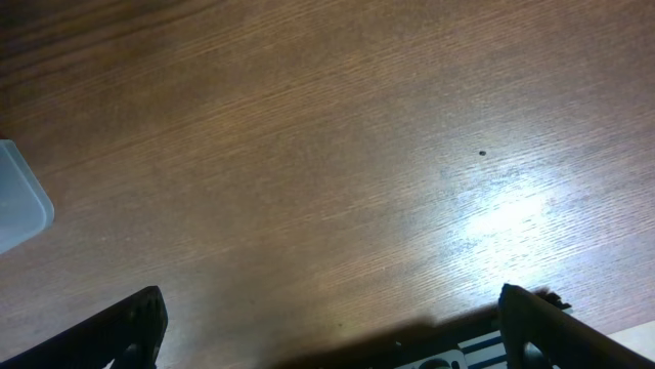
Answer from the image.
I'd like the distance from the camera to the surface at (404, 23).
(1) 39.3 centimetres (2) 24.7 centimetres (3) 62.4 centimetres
2
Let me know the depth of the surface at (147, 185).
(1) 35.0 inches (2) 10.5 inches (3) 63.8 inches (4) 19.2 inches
2
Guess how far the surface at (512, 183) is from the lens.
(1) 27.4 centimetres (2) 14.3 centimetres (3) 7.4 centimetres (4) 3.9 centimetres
1
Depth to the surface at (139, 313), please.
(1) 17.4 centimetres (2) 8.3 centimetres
2
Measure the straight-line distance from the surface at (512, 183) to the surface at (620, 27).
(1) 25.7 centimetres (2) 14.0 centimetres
2
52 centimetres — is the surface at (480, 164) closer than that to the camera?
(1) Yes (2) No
1
